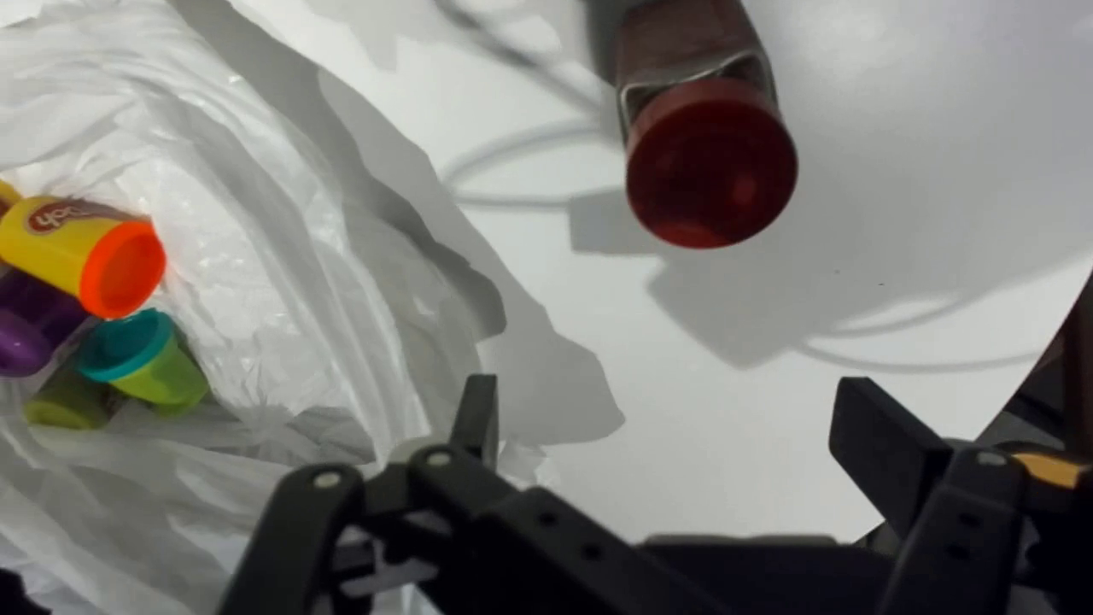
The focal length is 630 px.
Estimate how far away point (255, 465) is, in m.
0.367
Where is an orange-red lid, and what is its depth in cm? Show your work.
Pixel: (119, 268)
Edge pixels: (85, 308), (156, 237)
Size in the image = sqrt((156 - 85)**2 + (308 - 237)**2) = 100 px
Physical size ~ 4.7 cm
Distance = focal length * physical size / size in the image = 630 * 4.7 / 100 = 29.6 cm
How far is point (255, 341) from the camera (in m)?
0.370
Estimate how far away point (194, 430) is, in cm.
38.8
